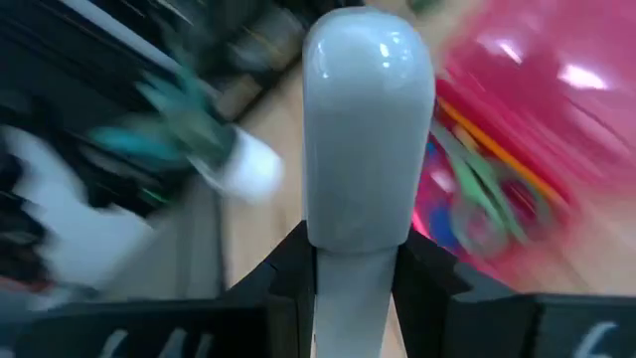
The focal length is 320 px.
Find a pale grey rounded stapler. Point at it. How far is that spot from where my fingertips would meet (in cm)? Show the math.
Where the fingertips would meet: pixel (355, 233), depth ≈ 10.9 cm
Pale grey rounded stapler: pixel (367, 130), depth ≈ 6.8 cm
Ahead = object depth - fingertip depth = 6.8 - 10.9 = -4.1 cm
Right of the fingertips ≈ -0.1 cm
Down from the fingertips ≈ -2.9 cm
Distance = √(ahead² + right² + down²) = √((-4.1)² + (-0.1)² + (-2.9)²) = 5.0 cm
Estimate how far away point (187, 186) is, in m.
0.708
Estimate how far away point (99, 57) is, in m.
0.522
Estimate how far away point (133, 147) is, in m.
0.440
